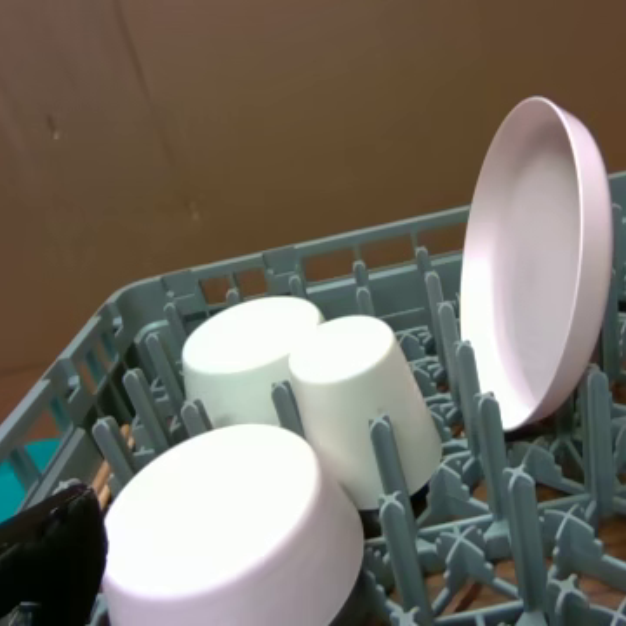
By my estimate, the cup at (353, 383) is 26.8 centimetres from the camera.
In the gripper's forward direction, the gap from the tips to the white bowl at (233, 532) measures 8.9 centimetres.
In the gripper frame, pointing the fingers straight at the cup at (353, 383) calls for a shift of 0.9 centimetres to the left and 7.2 centimetres down.
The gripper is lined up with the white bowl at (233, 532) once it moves 5.3 centimetres to the left and 9.6 centimetres down.
